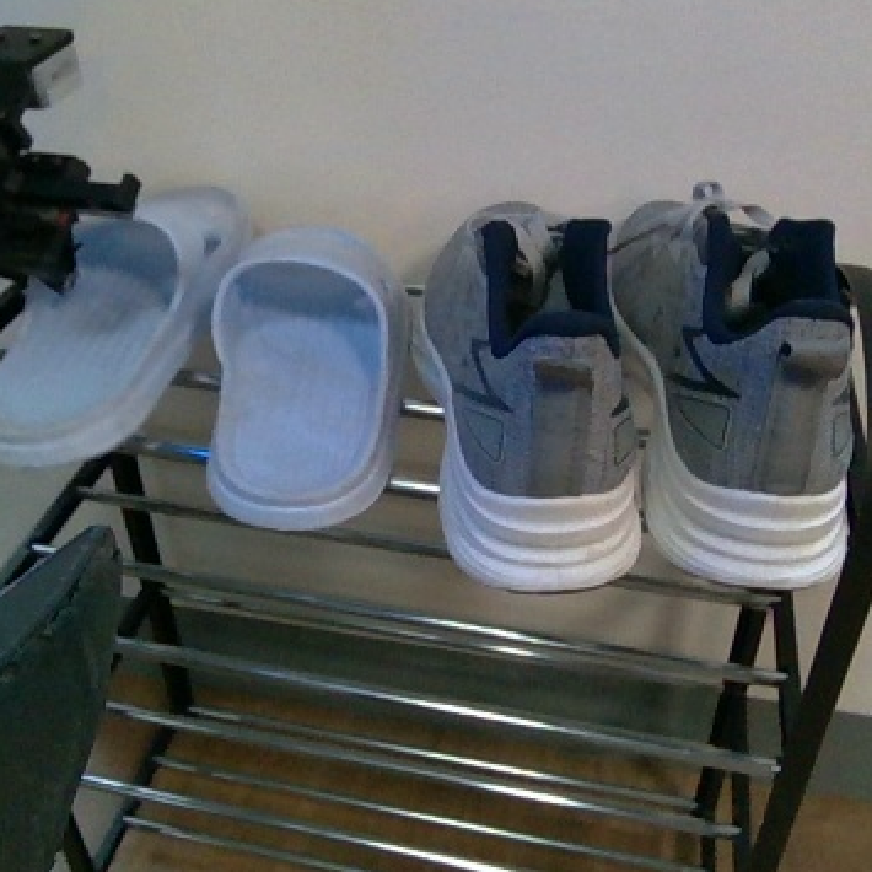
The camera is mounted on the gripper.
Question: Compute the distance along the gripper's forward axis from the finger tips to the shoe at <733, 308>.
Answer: About 10.5 inches

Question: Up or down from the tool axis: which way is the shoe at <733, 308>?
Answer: Down

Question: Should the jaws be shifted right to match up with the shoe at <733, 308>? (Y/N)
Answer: Y

